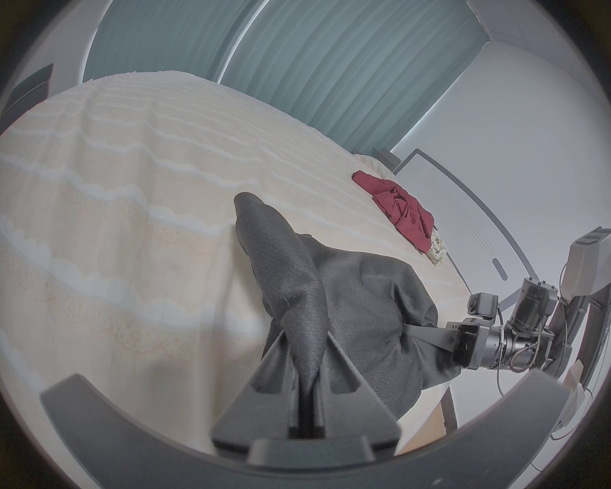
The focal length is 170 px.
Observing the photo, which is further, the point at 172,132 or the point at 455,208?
the point at 455,208

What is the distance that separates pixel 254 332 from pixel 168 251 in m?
0.082

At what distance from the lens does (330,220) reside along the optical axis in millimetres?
259

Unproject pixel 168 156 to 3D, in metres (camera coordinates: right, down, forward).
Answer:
(-0.162, -0.105, 0.145)

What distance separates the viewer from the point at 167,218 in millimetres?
108

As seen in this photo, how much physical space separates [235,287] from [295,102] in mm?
1583

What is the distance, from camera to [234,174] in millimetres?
193

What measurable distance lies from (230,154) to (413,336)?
1.132 feet

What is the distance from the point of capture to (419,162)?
4.036ft

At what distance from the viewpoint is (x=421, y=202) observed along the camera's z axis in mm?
1165

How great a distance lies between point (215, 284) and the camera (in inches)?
4.10

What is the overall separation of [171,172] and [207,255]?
111 millimetres

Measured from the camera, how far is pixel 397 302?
0.176m

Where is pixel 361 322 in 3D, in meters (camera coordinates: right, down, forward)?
(0.048, 0.067, 0.129)

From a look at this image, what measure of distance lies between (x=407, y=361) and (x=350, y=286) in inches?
3.88

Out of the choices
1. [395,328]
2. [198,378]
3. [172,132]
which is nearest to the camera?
[198,378]

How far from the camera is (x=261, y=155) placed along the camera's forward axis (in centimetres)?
27.6

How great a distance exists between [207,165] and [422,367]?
0.339 m

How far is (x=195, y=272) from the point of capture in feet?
0.328

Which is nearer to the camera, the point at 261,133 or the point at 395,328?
the point at 395,328

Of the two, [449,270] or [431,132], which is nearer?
[449,270]

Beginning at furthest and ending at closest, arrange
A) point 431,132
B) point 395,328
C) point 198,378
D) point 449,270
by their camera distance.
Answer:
point 431,132 > point 449,270 > point 395,328 > point 198,378

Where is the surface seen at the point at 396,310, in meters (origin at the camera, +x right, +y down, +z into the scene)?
(0.105, 0.076, 0.167)
